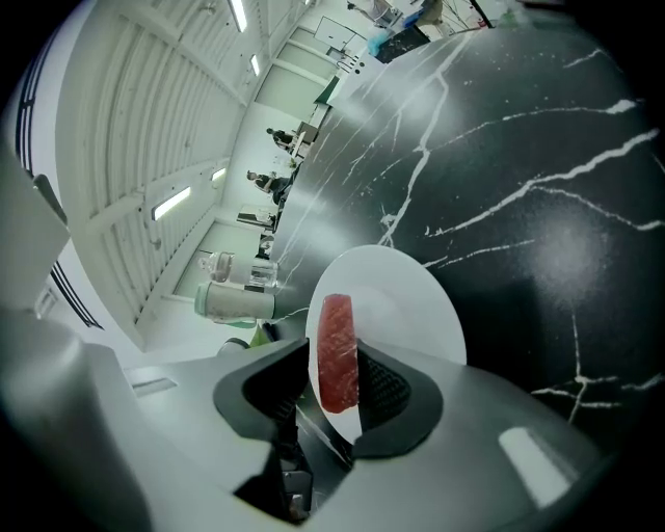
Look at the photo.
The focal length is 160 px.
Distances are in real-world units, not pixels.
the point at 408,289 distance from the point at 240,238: 6.02 metres
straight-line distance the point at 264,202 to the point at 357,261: 6.62 metres
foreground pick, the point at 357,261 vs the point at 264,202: the point at 357,261
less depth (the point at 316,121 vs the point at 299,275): the point at 299,275
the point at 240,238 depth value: 5.13 metres
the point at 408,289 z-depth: 0.08 metres
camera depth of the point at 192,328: 2.24 metres
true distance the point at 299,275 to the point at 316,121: 6.69 metres
